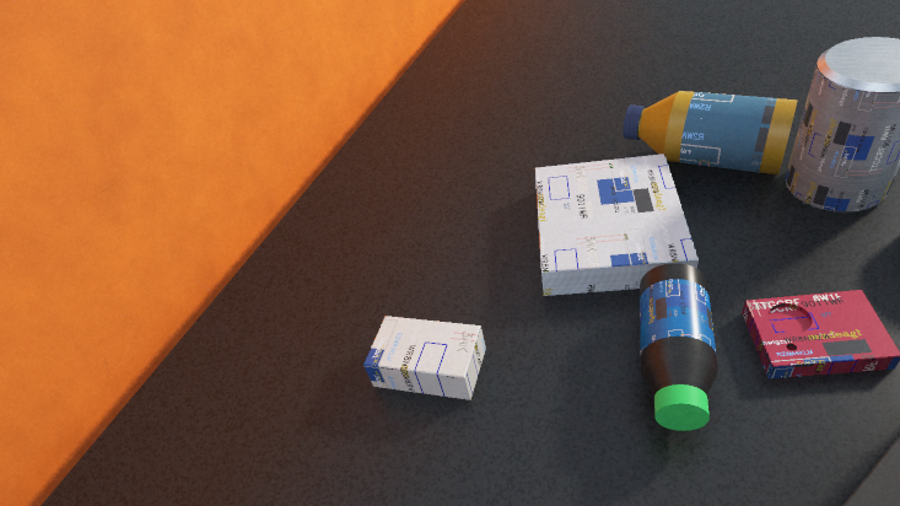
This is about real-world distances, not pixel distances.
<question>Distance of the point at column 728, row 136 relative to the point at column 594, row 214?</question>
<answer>5.2 inches</answer>
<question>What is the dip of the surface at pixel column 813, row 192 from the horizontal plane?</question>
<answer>90 deg</answer>
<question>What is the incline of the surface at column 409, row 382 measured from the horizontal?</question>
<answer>90 deg</answer>
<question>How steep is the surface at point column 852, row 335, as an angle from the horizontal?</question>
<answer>0 deg</answer>
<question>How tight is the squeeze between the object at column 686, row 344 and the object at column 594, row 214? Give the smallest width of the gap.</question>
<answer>0.7 inches</answer>
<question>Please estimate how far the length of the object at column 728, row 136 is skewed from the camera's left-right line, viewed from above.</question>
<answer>27 deg</answer>
